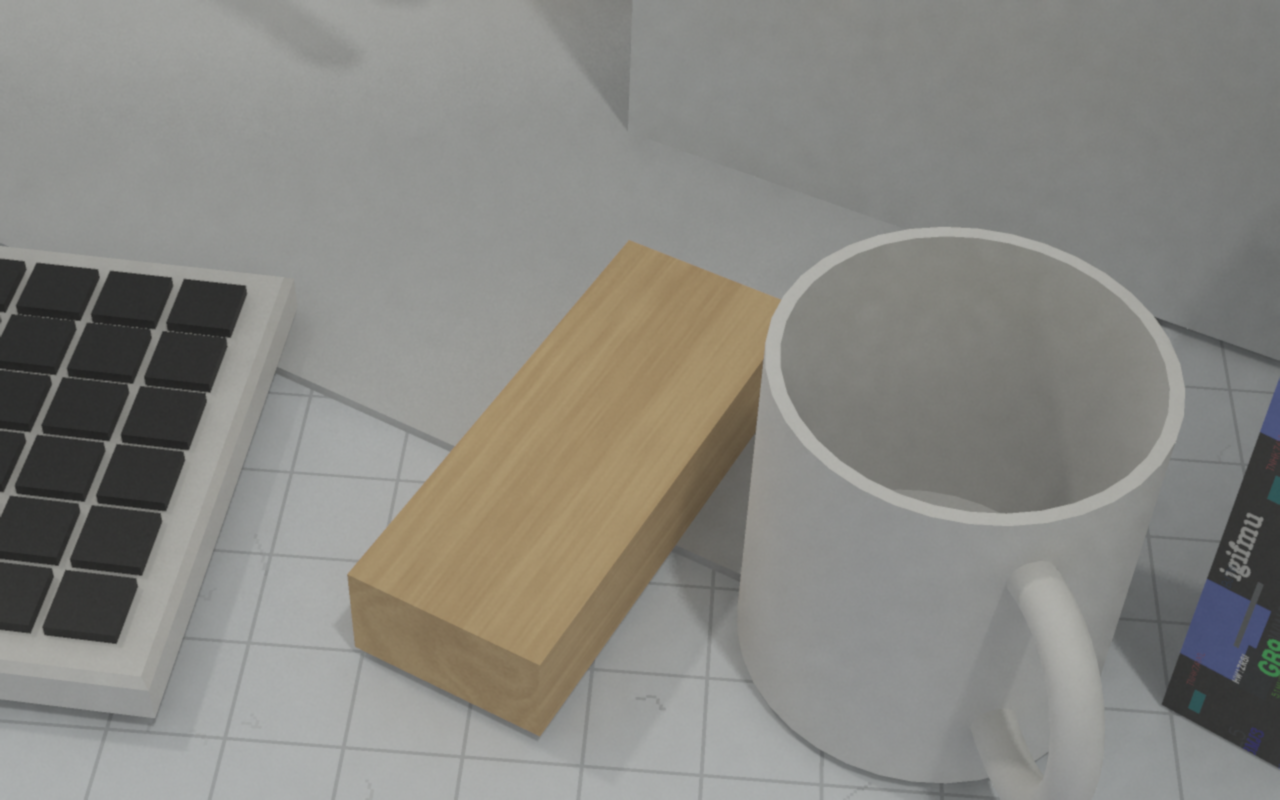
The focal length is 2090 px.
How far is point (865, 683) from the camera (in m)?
0.430
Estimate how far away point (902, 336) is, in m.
0.463
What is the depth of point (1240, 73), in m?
0.492
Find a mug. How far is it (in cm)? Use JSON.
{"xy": [970, 426], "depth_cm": 48.3}
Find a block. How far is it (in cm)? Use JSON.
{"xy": [568, 489], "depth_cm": 46.9}
